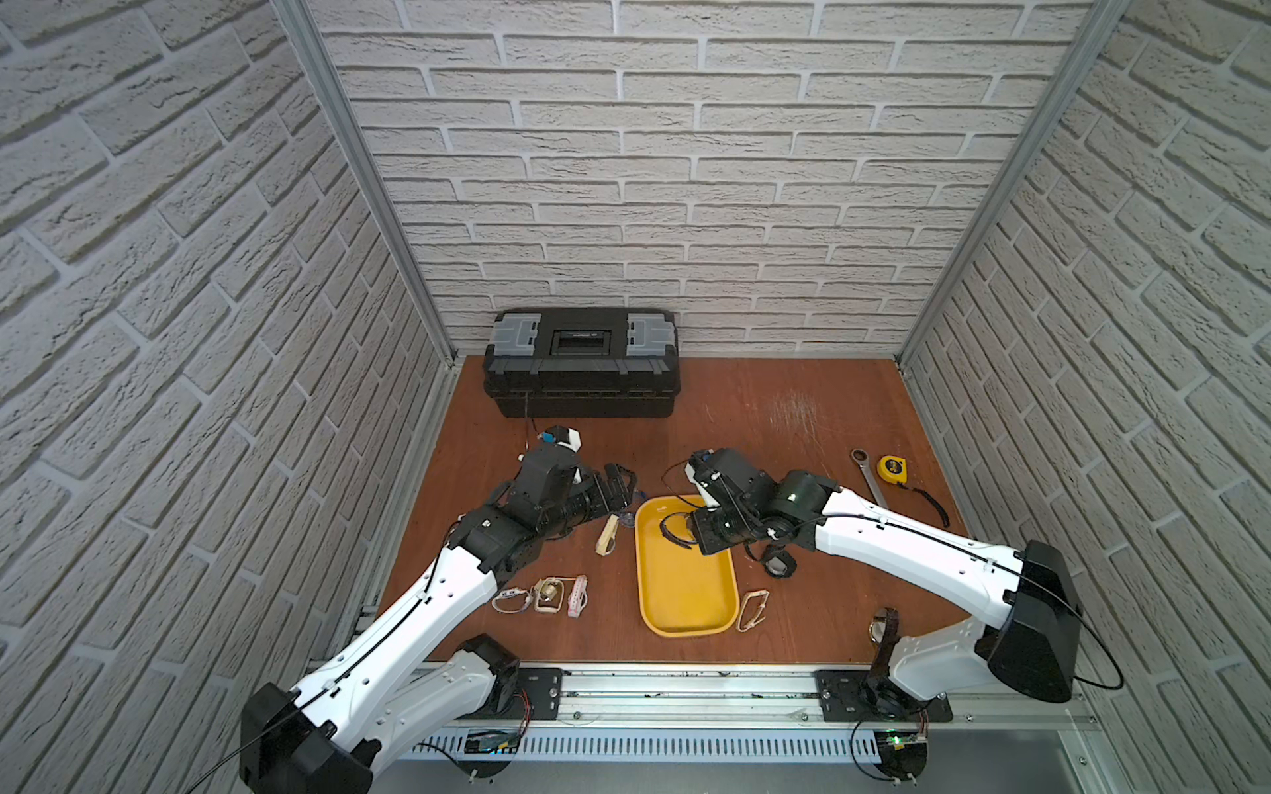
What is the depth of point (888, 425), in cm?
110.7
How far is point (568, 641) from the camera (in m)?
0.815
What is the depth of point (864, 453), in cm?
104.0
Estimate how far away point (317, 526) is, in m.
0.792
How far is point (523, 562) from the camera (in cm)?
54.6
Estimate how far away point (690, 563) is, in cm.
88.9
